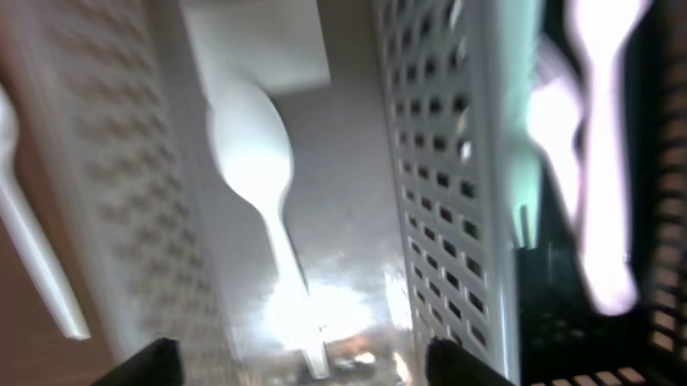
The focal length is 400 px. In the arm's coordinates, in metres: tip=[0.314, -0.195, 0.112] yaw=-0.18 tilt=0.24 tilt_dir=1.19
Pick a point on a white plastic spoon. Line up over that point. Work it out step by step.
White plastic spoon: pixel (249, 136)
Spot straight below the gripper: (287, 235)
Gap right in the image ≈ -0.019 m
Gap up in the image ≈ 0.052 m
Image right, in the arm's axes = (cos(yaw), sin(yaw)) = (cos(-0.18), sin(-0.18)) = (0.984, -0.179)
Image up, in the arm's axes = (-sin(yaw), cos(yaw)) = (0.179, 0.984)
Move = gap right · image right + gap up · image up = -0.019 · (0.984, -0.179) + 0.052 · (0.179, 0.984) = (-0.009, 0.055) m
New position = tip + move = (0.314, -0.195) + (-0.009, 0.055) = (0.305, -0.140) m
Distance to move = √((-0.009)² + 0.055²) = 0.056 m
Lined up before moving (within 0.02 m)? 0.056 ≥ 0.02, so no
